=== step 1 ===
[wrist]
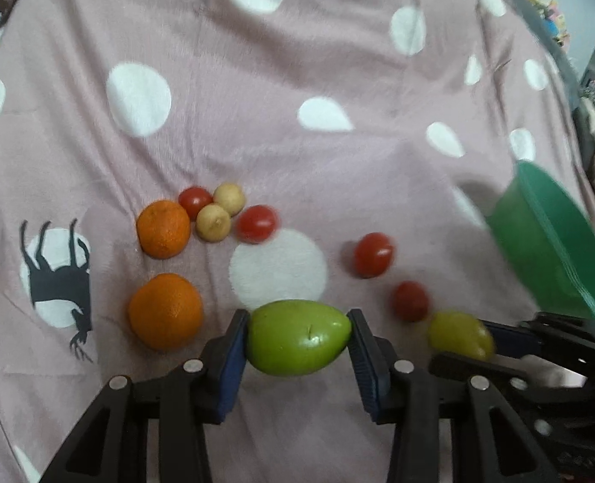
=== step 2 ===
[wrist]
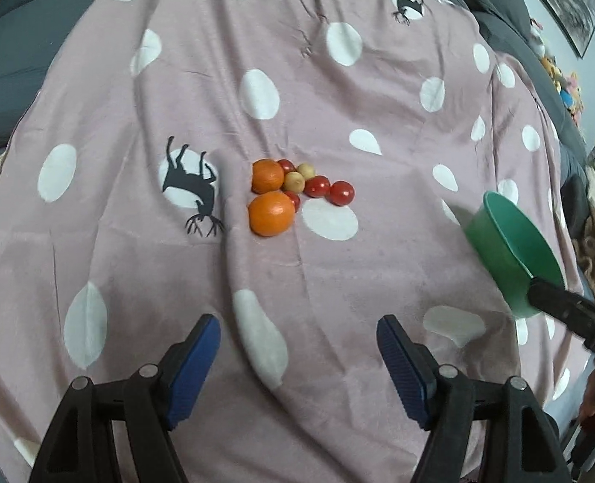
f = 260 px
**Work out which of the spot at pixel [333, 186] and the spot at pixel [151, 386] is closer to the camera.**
spot at pixel [151, 386]

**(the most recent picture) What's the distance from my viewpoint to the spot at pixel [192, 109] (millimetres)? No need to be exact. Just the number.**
247

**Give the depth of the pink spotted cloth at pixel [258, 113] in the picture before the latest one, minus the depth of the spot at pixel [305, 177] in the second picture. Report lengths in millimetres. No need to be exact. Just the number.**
-77

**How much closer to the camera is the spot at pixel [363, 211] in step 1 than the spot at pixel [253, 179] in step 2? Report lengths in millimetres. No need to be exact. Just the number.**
50

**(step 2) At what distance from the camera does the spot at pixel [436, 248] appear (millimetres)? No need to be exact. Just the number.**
298

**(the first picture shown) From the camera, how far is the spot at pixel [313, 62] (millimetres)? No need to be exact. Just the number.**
240

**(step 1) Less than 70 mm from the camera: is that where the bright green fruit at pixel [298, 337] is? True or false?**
false

